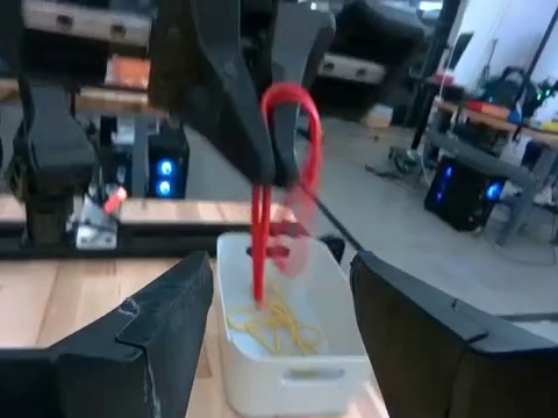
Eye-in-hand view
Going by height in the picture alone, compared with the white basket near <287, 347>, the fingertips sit higher.
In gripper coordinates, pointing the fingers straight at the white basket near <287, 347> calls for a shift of 3.0 centimetres right and 23.8 centimetres down.
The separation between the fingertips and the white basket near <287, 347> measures 34.0 centimetres.
